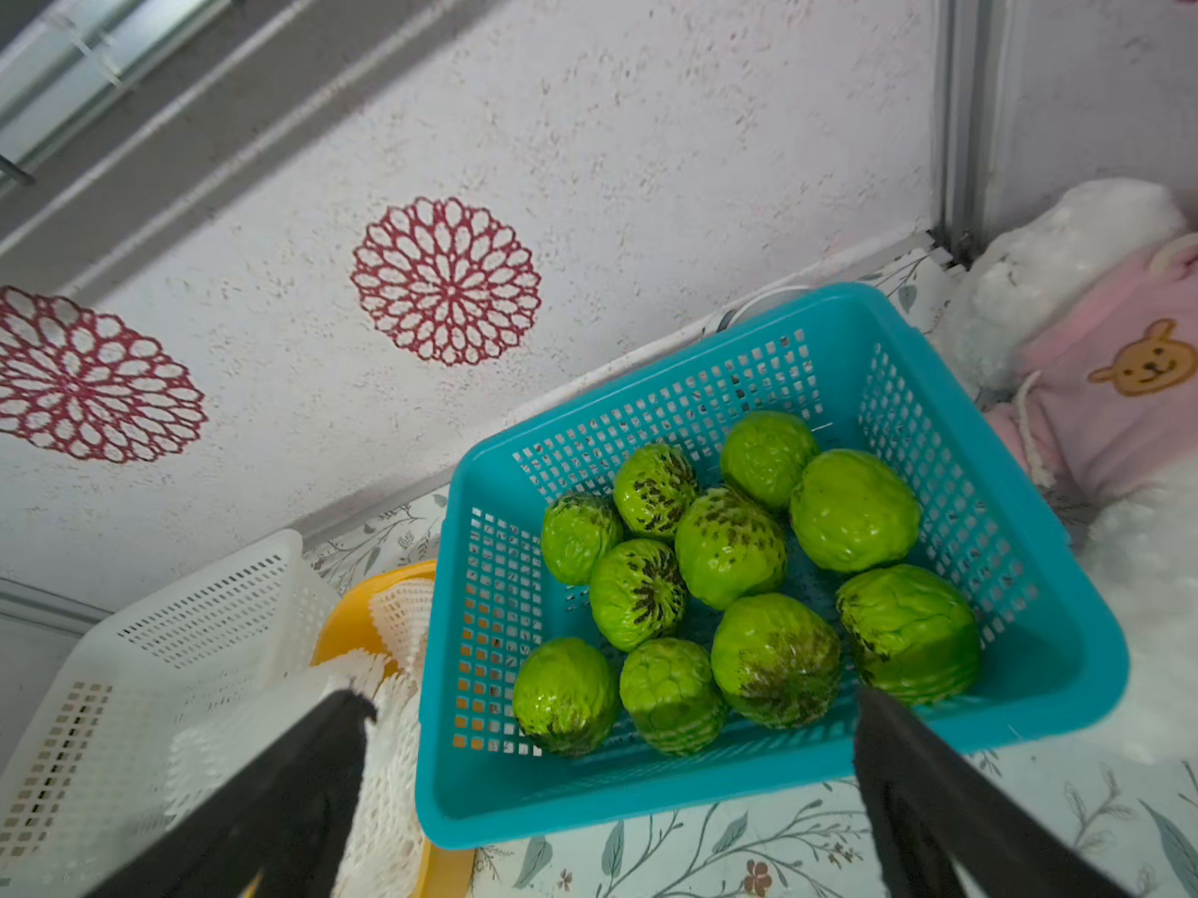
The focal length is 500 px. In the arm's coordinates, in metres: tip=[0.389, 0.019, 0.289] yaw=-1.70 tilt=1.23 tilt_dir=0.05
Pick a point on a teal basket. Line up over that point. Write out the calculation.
Teal basket: pixel (829, 360)
Spot straight below the gripper: (841, 849)
Error right in the image ≈ 0.078 m (as if seen from straight overhead; perspective puts the point's pixel left of the landing spot)
Error up in the image ≈ 0.267 m
Image right, in the arm's axes = (cos(yaw), sin(yaw)) = (cos(-1.70), sin(-1.70)) = (-0.129, -0.992)
Image up, in the arm's axes = (-sin(yaw), cos(yaw)) = (0.992, -0.129)
Move = error right × image right + error up × image up = 0.078 × (-0.129, -0.992) + 0.267 × (0.992, -0.129) = (0.255, -0.112) m
New position = tip + move = (0.389, 0.019) + (0.255, -0.112) = (0.644, -0.093) m
Length of the move = √(0.255² + (-0.112)²) = 0.279 m
Lined up before moving (within 0.02 m)? 0.279 ≥ 0.02, so no
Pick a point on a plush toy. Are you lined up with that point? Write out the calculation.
Plush toy: pixel (1155, 338)
Spot straight below the gripper: (841, 849)
Error right in the image ≈ 0.218 m
Error up in the image ≈ 0.179 m
Image right, in the arm's axes = (cos(yaw), sin(yaw)) = (cos(-1.70), sin(-1.70)) = (-0.129, -0.992)
Image up, in the arm's axes = (-sin(yaw), cos(yaw)) = (0.992, -0.129)
Move = error right × image right + error up × image up = 0.218 × (-0.129, -0.992) + 0.179 × (0.992, -0.129) = (0.149, -0.239) m
New position = tip + move = (0.389, 0.019) + (0.149, -0.239) = (0.538, -0.220) m
Length of the move = √(0.149² + (-0.239)²) = 0.282 m
Lined up (within 0.02 m)? 0.282 ≥ 0.02, so no
